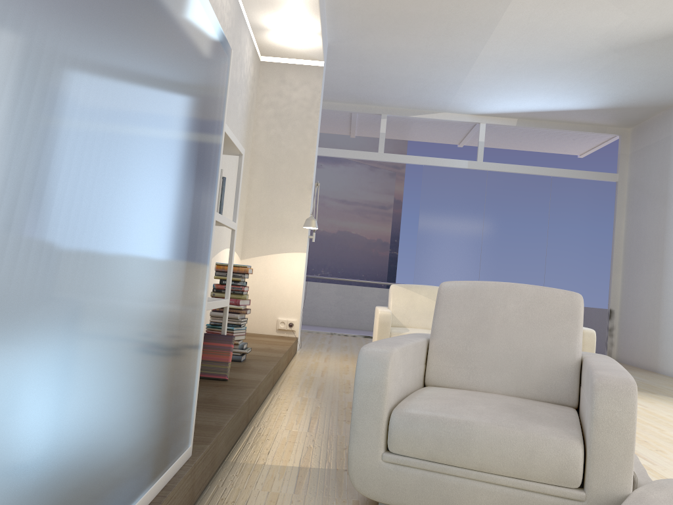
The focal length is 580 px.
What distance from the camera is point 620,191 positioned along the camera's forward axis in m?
8.97

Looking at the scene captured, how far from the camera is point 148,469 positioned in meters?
1.50

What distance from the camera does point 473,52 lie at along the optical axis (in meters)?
6.73

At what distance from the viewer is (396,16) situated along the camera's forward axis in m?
6.02

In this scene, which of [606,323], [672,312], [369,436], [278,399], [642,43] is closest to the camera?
[369,436]

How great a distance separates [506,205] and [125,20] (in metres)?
8.47

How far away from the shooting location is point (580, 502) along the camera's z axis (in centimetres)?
181

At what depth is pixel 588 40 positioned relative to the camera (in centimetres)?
616

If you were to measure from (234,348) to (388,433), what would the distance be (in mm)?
2369

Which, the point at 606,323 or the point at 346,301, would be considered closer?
the point at 606,323

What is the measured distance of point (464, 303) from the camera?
2.61 metres

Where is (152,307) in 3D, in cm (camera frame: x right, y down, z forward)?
(-45, 13, 141)

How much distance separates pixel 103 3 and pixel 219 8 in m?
3.82

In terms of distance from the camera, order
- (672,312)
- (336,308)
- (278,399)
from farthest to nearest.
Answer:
1. (336,308)
2. (672,312)
3. (278,399)

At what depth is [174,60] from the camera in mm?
1414

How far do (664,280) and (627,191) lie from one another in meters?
1.83

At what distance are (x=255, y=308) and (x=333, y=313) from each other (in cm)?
380

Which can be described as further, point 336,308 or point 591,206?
point 336,308

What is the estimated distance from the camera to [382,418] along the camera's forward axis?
2.05 metres

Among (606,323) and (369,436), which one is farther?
(606,323)

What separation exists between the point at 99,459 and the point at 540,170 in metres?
8.80

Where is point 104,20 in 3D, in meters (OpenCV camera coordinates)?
(-0.40, -0.40, 1.01)

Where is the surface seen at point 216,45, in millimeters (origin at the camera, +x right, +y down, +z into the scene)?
(-371, -640, 1804)
